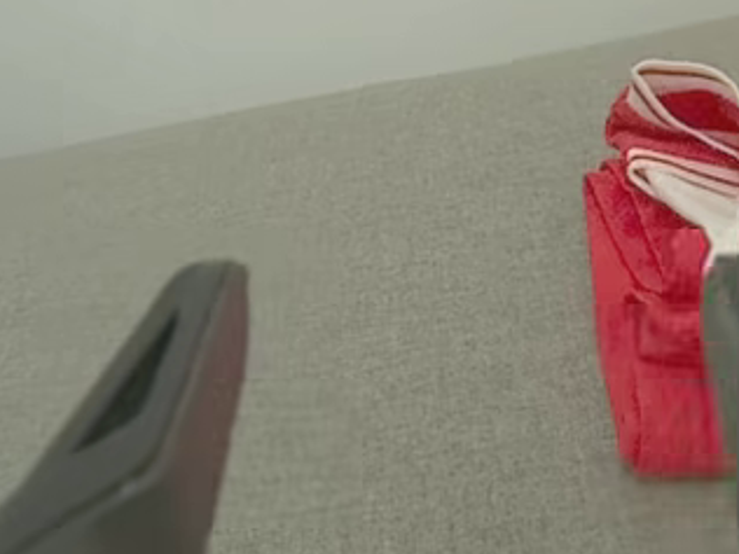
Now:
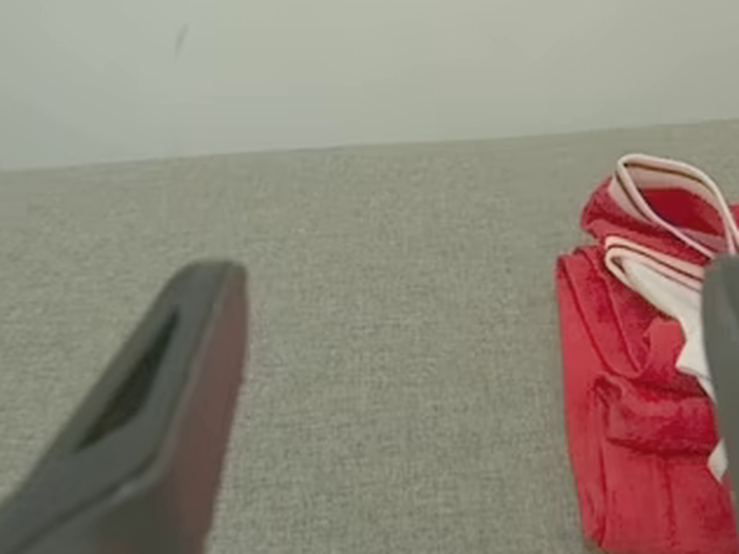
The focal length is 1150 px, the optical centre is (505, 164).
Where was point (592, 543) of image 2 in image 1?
[629, 464]
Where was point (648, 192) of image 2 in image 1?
[668, 98]
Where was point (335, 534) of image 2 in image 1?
[372, 478]
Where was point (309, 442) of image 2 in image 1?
[343, 389]
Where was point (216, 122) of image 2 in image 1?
[250, 77]
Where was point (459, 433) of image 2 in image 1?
[492, 365]
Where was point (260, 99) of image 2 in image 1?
[290, 48]
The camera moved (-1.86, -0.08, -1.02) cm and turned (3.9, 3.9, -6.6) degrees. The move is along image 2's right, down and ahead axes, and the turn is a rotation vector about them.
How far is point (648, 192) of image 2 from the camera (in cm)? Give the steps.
In image 1: (668, 98)
Lens distortion: small
Without the rotation = (668, 98) rotated by (-3.9, -3.9, 6.6) degrees = (591, 191)
Parallax in x = 591 - 648 = -57 px
Pixels from centre = 591 - 505 = 86 px
Depth = (focal length × move right - pixels from centre × move ahead) / parallax = (1150 × (-1.86) - 86 × (-1.02)) / (-57) = (-2139 - (-87.72)) / (-57) = -2051.28 / (-57) = 36.0 cm
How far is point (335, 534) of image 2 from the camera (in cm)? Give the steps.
In image 1: (372, 478)
Lens distortion: small
Without the rotation = (372, 478) rotated by (-3.9, -3.9, 6.6) degrees = (247, 545)
Parallax in x = 247 - 335 = -88 px
Pixels from centre = 247 - 505 = -258 px
Depth = (focal length × move right - pixels from centre × move ahead) / parallax = (1150 × (-1.86) - (-258) × (-1.02)) / (-88) = (-2139 - 263.16) / (-88) = -2402.16 / (-88) = 27.3 cm
